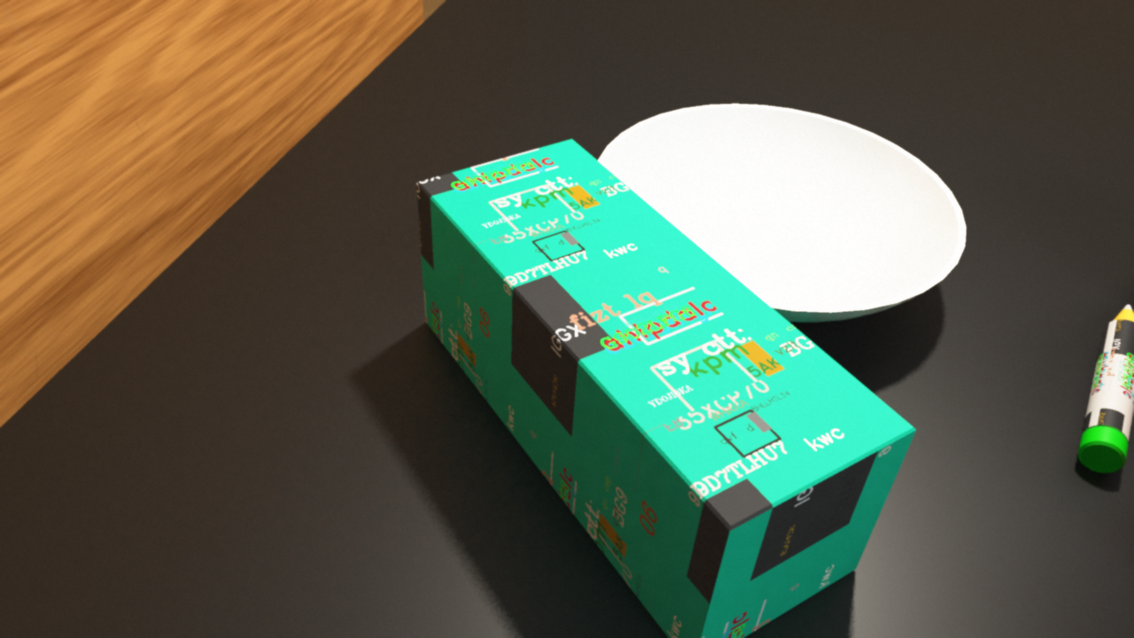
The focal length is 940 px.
How far away from the viewer does the box seen at (655, 391) sit?
A: 11.0 inches
B: 3.3 inches
C: 1.8 inches
D: 6.0 inches
A: 11.0 inches

Given 10 inches, is the marker seen at (1111, 399) nearer the camera than that?
A: Yes
B: No
B: No

Measure how far the box seen at (655, 391) and the bowl seen at (796, 206) are from each other.
A: 16.1 inches
B: 9.4 inches
C: 5.4 inches
B: 9.4 inches

In terms of distance from the camera, does the spot at pixel (203, 188) exceed the bowl seen at (796, 206)?
A: No
B: Yes
B: Yes

How much distance separates the camera from the spot at pixel (446, 309)?
A: 7.3 inches
B: 14.9 inches
C: 30.6 inches
B: 14.9 inches

Distance of the spot at pixel (299, 338) from the lens?
A: 26.4 inches
B: 9.2 inches
C: 44.8 inches
D: 15.6 inches
D: 15.6 inches

